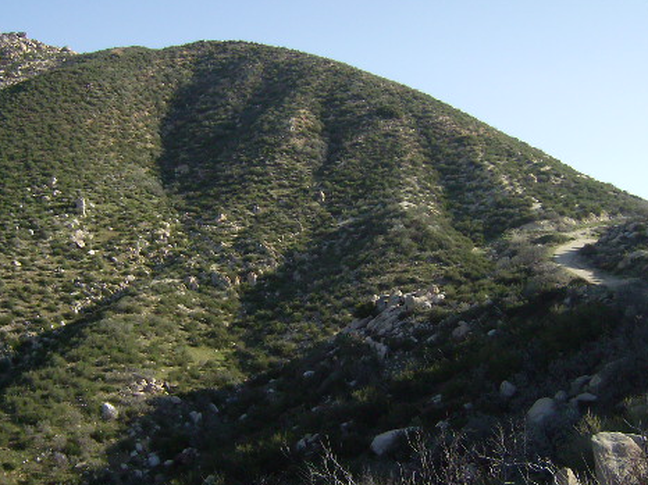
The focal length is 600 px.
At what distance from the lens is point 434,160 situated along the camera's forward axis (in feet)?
111

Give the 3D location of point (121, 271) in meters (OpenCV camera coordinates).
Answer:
(-7.28, 1.05, 21.33)

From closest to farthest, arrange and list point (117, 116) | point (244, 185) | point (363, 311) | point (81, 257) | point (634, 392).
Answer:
point (634, 392) < point (363, 311) < point (81, 257) < point (244, 185) < point (117, 116)

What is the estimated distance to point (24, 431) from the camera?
12.5 metres

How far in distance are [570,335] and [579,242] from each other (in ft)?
43.8

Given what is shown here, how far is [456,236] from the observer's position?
24.9 meters

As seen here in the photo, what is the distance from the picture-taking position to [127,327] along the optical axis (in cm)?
1725

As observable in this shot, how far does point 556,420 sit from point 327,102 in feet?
118

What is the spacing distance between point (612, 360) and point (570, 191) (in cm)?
2476

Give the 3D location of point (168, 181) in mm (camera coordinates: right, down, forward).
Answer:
(-8069, -3188, 30873)

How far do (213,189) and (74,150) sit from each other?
23.8ft

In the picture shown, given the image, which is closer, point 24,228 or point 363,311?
point 363,311

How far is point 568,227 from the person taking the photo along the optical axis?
25721mm

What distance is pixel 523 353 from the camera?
10.4 meters

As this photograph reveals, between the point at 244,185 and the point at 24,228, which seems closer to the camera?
the point at 24,228

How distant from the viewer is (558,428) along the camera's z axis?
7.37 m

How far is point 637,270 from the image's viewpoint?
16235 mm

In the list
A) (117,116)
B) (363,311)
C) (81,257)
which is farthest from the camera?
(117,116)

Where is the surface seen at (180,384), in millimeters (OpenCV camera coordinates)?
(-3729, 3669, 15417)

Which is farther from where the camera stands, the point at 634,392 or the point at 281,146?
the point at 281,146

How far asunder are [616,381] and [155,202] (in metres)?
23.0

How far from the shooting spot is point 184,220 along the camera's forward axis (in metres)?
26.5

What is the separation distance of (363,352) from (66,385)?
7188 millimetres
